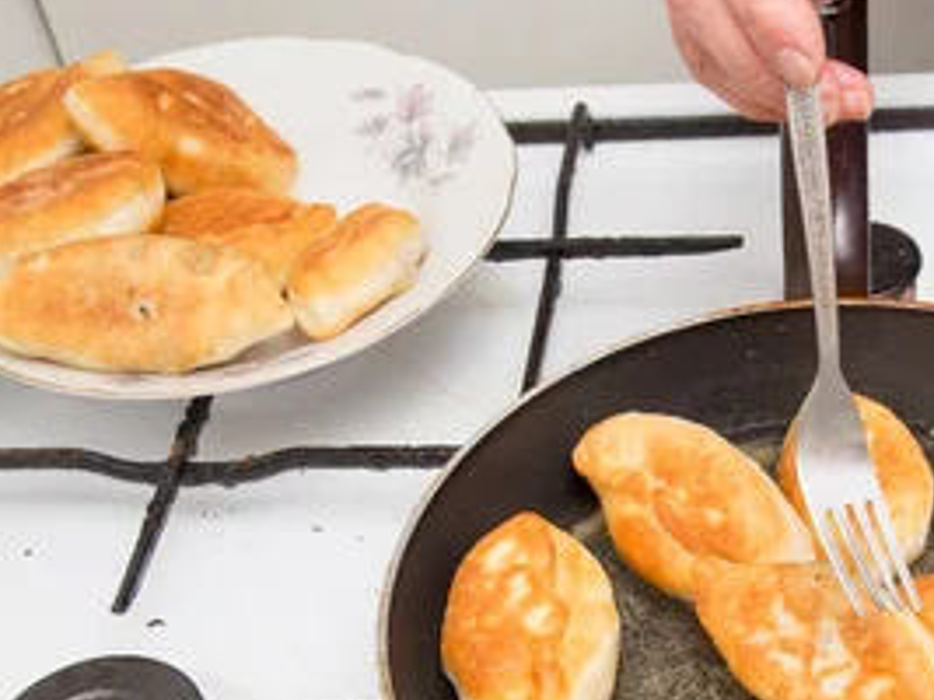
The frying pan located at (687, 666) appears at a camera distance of 819 mm.
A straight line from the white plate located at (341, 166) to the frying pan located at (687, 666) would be 265 mm long.
